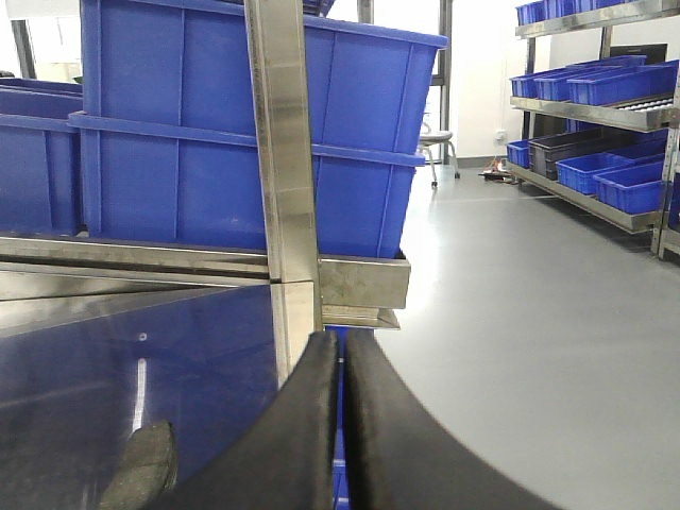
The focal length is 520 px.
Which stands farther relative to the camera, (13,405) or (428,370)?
(428,370)

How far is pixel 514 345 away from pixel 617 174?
1.65m

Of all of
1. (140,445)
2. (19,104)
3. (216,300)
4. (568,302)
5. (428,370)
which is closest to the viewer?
(140,445)

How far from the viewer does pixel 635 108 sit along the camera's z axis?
3.04 m

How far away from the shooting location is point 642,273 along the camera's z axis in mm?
2871

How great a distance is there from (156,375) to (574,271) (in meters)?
2.88

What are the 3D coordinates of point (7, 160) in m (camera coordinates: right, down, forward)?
(-0.457, -0.105, 0.729)

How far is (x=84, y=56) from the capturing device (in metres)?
0.66

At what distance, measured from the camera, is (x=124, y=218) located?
73.1cm

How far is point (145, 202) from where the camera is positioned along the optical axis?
28.58 inches

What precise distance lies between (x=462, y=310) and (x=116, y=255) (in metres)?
2.10

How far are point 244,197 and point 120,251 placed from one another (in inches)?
6.97

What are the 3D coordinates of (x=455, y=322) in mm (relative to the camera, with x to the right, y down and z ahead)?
(542, 401, 2470)

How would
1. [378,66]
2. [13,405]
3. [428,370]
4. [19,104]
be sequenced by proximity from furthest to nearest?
[428,370]
[19,104]
[378,66]
[13,405]

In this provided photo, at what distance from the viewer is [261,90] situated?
0.60m

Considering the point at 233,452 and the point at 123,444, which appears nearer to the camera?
the point at 233,452

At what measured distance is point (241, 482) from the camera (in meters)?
0.06

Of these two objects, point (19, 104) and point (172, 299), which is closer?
point (172, 299)

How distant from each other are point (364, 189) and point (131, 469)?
49.4 cm

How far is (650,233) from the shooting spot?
340.6 centimetres

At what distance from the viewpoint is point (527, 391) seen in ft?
6.38

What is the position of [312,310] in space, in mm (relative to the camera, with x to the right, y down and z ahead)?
(-31, 84, 596)

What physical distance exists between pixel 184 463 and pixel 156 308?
0.893ft
